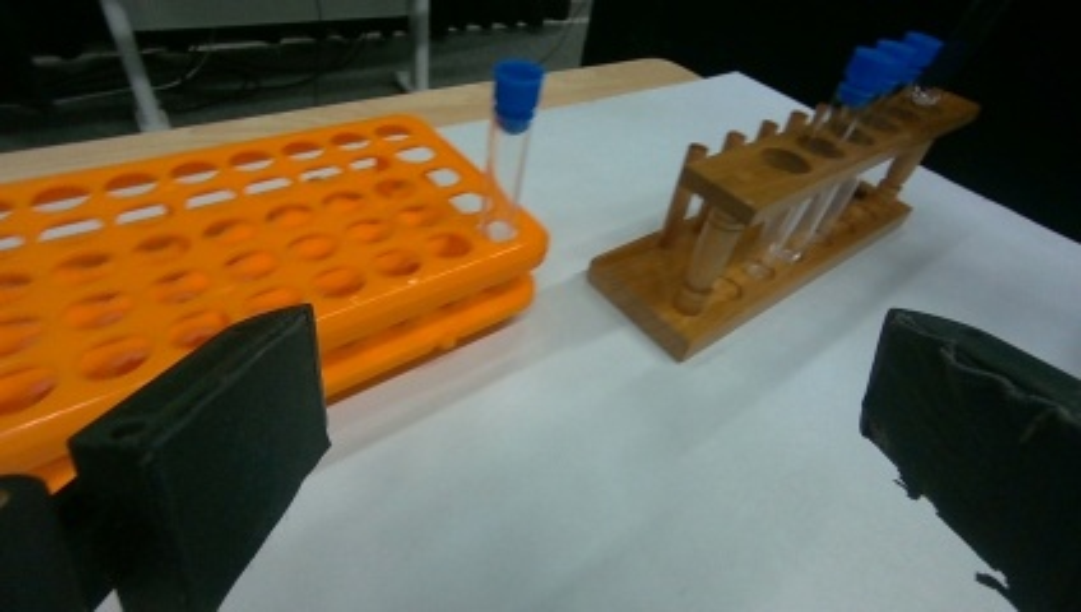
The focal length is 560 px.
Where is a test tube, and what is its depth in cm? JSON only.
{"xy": [518, 72], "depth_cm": 18.2}
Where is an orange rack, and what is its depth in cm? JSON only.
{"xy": [159, 248], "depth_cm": 19.8}
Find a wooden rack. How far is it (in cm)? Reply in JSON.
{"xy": [689, 281], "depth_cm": 25.0}
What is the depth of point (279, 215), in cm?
22.0
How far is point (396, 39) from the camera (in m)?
2.129
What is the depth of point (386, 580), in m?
0.172
